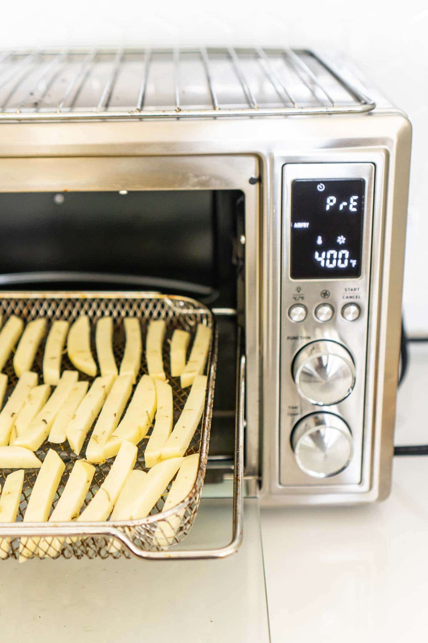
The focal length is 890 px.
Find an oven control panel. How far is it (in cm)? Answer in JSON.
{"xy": [325, 322], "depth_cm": 63.3}
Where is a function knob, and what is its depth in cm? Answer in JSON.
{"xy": [322, 444], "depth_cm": 64.8}
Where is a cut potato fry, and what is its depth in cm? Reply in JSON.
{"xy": [41, 498], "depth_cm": 57.2}
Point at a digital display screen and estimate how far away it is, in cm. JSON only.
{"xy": [326, 228], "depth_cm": 61.4}
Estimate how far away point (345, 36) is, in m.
0.85
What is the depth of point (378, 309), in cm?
63.4
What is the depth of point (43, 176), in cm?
61.5
